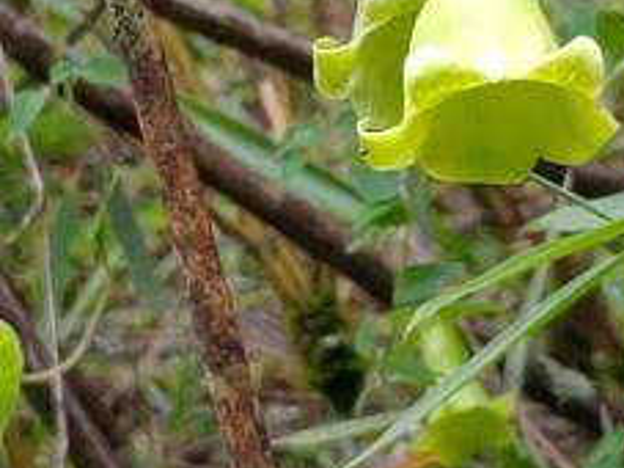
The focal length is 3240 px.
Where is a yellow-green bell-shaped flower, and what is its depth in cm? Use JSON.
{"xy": [490, 86], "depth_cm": 36.6}
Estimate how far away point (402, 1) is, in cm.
37.5
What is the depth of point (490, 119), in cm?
37.1
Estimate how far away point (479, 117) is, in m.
0.370
